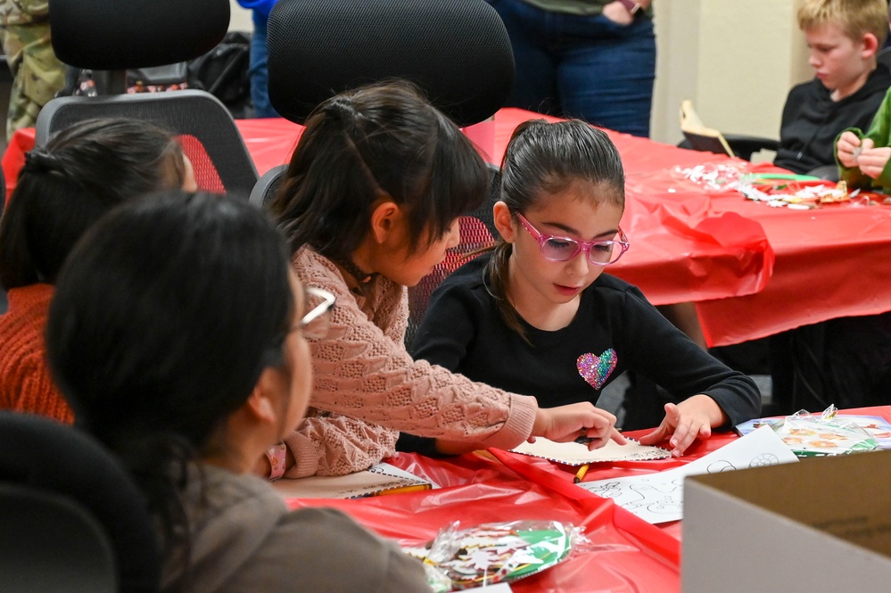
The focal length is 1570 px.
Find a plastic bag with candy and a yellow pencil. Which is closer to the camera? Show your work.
Plastic bag with candy: pixel (494, 553), depth ≈ 152.2 cm
Yellow pencil: pixel (404, 490), depth ≈ 172.7 cm
Comparison: 152.2 < 172.7
Closer: plastic bag with candy
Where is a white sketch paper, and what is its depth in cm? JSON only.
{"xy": [671, 481], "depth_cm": 173.8}
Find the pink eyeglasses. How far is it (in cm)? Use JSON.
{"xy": [575, 246], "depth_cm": 201.6}
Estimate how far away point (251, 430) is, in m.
1.280
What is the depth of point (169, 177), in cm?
181.4
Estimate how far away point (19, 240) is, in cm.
170.8
